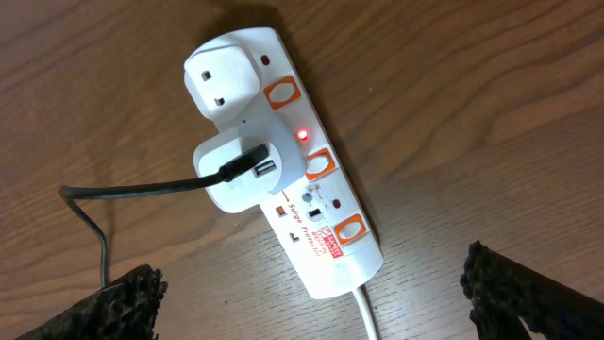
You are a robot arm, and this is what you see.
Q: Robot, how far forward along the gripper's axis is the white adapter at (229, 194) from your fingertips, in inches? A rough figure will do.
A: 4 inches along the approach axis.
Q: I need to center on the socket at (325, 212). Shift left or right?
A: right
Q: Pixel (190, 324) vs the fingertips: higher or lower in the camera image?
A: Pixel (190, 324) is lower in the camera image.
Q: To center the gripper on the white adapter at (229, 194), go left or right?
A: I'm going with left.
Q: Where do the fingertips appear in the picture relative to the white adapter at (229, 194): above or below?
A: In the picture, the fingertips are below the white adapter at (229, 194).
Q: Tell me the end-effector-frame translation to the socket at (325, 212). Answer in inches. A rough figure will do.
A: You'd move 1 inch to the right, 2 inches down and 5 inches forward.
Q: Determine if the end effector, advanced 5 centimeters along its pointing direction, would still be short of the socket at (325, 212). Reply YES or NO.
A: YES
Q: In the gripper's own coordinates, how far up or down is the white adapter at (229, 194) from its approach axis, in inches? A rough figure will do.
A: It's 1 inch down in the gripper's frame.
